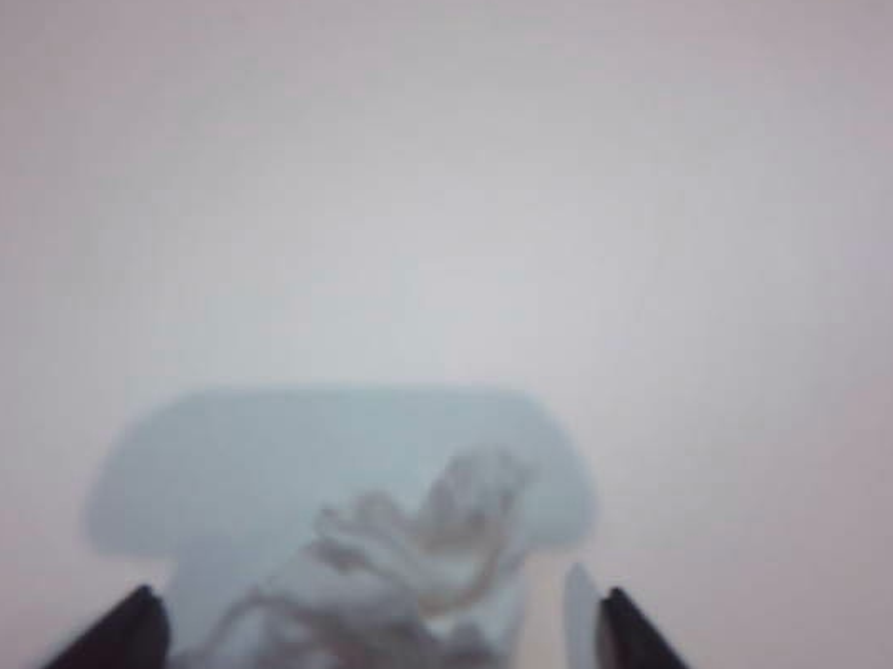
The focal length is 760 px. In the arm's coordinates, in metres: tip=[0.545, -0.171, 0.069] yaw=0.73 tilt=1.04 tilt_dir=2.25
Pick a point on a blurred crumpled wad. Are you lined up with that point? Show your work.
Blurred crumpled wad: pixel (414, 550)
Where the gripper would land if lowered straight down: (383, 632)
Gap right in the image ≈ 0.004 m
Gap up in the image ≈ 0.014 m
Image right, in the arm's axes = (cos(yaw), sin(yaw)) = (cos(0.73), sin(0.73)) = (0.745, 0.667)
Image up, in the arm's axes = (-sin(yaw), cos(yaw)) = (-0.667, 0.745)
Move = gap right * image right + gap up * image up = 0.004 * (0.745, 0.667) + 0.014 * (-0.667, 0.745) = (-0.006, 0.013) m
New position = tip + move = (0.545, -0.171) + (-0.006, 0.013) = (0.539, -0.158) m
Length of the move = sqrt((-0.006)^2 + 0.013^2) = 0.014 m
Lined up (within 0.02 m)? 0.014 < 0.02, so yes
